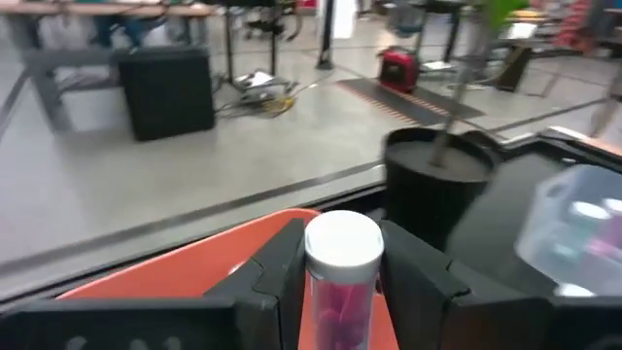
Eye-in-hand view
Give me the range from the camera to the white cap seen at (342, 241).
0.10 meters
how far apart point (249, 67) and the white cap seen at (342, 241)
3.67 meters
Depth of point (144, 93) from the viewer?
2.06 meters
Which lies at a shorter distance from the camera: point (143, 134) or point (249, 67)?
Point (143, 134)
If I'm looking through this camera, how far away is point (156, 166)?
1.95 meters
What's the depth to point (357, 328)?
0.10 meters
